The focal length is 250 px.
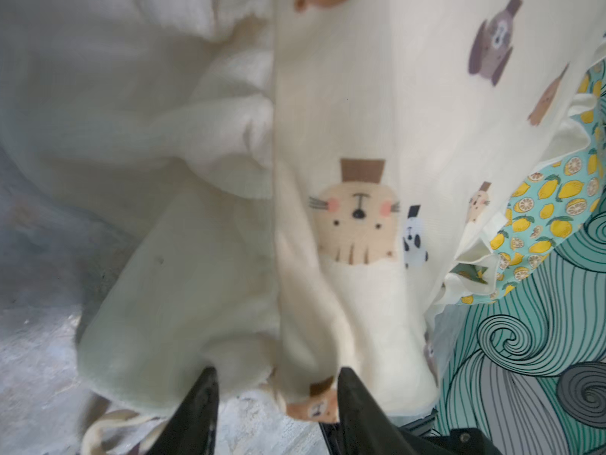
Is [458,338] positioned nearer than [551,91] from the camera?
No

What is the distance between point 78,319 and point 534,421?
0.86m

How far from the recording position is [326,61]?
0.222 feet

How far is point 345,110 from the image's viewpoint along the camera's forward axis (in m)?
0.07

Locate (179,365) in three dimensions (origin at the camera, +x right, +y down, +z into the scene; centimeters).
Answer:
(-4.5, 4.7, 8.9)

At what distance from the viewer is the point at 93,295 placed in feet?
0.36

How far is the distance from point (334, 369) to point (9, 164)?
0.14 meters

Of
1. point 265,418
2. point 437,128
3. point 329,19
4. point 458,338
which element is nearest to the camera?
point 329,19

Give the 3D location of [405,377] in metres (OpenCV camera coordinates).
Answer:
(0.045, 0.062, 0.117)

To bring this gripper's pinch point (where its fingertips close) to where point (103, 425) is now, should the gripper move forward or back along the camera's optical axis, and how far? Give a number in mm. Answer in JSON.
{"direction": "forward", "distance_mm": 29}

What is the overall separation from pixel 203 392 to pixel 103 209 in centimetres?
8.2

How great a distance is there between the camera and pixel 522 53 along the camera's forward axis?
0.451ft

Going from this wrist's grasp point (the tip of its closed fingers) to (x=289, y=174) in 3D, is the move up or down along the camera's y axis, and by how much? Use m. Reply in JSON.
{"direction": "up", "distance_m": 0.067}

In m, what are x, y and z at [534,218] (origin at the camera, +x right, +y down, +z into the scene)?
(0.283, -0.011, 0.344)

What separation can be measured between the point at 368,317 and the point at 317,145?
61mm

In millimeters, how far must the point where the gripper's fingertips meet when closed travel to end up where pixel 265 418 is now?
170

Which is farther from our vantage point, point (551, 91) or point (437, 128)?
point (551, 91)

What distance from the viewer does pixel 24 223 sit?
8.7cm

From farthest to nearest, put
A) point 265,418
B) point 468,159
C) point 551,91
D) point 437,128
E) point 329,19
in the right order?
1. point 265,418
2. point 551,91
3. point 468,159
4. point 437,128
5. point 329,19

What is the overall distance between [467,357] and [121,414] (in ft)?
2.65

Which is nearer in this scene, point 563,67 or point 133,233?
point 133,233

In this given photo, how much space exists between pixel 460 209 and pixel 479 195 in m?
0.03

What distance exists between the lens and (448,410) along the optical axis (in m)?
0.69

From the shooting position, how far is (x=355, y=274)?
9.1cm

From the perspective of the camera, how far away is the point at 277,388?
101mm

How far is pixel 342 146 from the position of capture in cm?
7.6

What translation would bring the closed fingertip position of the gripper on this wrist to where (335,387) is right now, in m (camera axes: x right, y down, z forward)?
(0.022, 0.007, 0.005)
